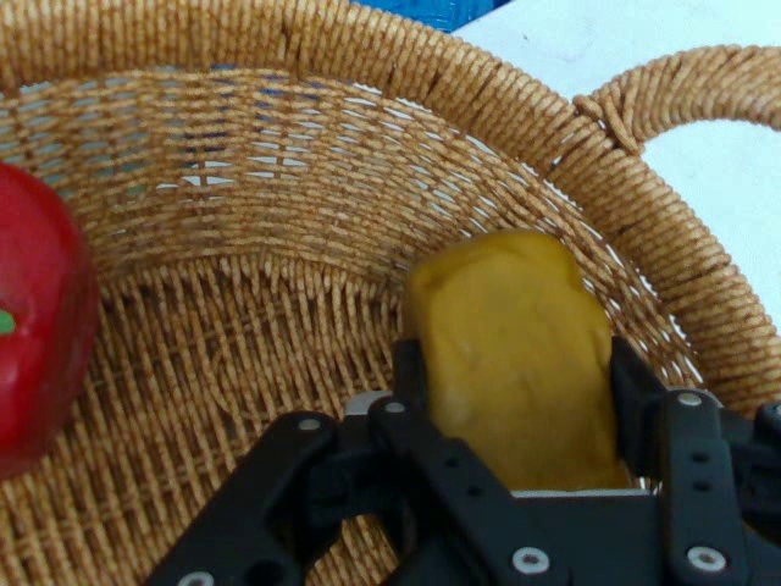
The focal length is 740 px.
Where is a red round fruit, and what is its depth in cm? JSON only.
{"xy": [37, 343], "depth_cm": 15.7}
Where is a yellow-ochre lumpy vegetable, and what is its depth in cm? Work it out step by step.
Position in the image: (519, 354)
Opposite edges: (394, 387), (610, 352)
Span in the image = √((610 − 394)² + (387 − 352)²) = 219 px
Physical span ≈ 5.3 cm
Distance = focal length × physical span / span in the image = 740 × 5.3 / 219 = 17.9 cm
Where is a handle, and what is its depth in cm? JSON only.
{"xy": [683, 92], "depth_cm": 17.5}
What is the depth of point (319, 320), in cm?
23.1
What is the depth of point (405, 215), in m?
0.233
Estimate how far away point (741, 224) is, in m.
0.309
